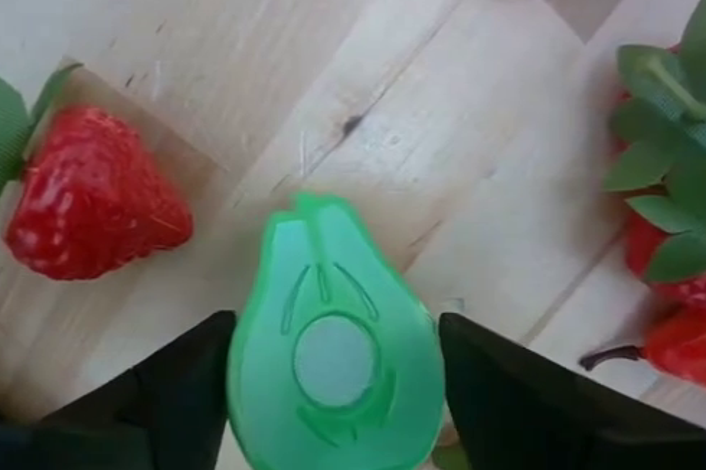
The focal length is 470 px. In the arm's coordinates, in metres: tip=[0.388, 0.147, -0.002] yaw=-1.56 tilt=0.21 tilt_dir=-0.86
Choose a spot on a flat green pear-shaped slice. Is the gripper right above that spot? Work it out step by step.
Flat green pear-shaped slice: at (334, 349)
Spot straight below the gripper: (339, 331)
Gap right in the picture ≈ -0.006 m
Gap up in the picture ≈ 0.005 m, ignoring height (the point only appears below the landing spot because of the viewpoint)
Picture right, in the arm's axes = (cos(yaw), sin(yaw)) = (cos(-1.56), sin(-1.56)) = (0.011, -1.000)
Picture up, in the arm's axes = (-sin(yaw), cos(yaw)) = (1.000, 0.011)
Move = gap right × picture right + gap up × picture up = -0.006 × (0.011, -1.000) + 0.005 × (1.000, 0.011) = (0.005, 0.006) m
Target = tip + move = (0.388, 0.147) + (0.005, 0.006) = (0.393, 0.153) m
Length of the move = √(0.005² + 0.006²) = 0.008 m
Lined up (within 0.02 m)? 0.008 < 0.02, so yes
